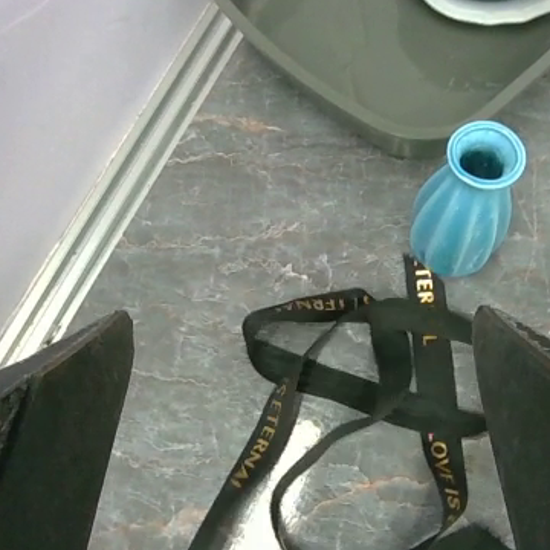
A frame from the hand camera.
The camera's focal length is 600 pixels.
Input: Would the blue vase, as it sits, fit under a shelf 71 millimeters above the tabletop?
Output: No
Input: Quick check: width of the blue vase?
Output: ~51 millimeters
